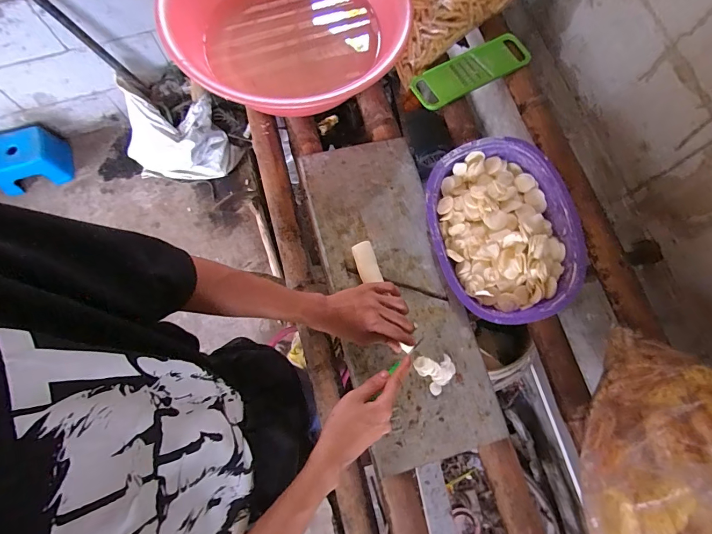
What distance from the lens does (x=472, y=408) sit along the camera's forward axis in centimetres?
56.7

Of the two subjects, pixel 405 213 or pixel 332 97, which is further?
pixel 405 213

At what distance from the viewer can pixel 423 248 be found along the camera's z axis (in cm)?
63.5

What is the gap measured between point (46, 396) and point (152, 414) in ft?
0.283

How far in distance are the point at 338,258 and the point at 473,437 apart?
0.340m

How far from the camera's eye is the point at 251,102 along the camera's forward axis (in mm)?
566

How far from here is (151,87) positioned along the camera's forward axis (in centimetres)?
144.7

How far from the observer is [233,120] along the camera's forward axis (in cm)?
164.5

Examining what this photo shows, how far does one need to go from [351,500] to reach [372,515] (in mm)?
35

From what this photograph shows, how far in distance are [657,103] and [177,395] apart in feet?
2.721

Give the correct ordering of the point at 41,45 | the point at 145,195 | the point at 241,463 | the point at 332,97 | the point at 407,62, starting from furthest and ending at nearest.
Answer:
1. the point at 145,195
2. the point at 41,45
3. the point at 407,62
4. the point at 332,97
5. the point at 241,463

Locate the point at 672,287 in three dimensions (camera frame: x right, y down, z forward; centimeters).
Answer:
(58.0, 3.7, 68.9)

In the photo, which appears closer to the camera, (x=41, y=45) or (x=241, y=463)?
(x=241, y=463)

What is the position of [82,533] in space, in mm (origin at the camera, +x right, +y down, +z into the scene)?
(-155, 151, 214)

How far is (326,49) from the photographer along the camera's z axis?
0.860 m

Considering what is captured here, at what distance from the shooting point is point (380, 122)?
710 mm

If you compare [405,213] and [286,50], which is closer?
[405,213]

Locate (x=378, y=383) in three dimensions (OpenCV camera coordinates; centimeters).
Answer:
(3.0, 15.5, 49.8)

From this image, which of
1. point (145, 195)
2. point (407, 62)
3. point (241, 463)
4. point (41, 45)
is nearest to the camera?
point (241, 463)

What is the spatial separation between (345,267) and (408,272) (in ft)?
0.344

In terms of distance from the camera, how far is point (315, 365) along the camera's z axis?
581 mm

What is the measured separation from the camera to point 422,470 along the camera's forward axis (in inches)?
36.07
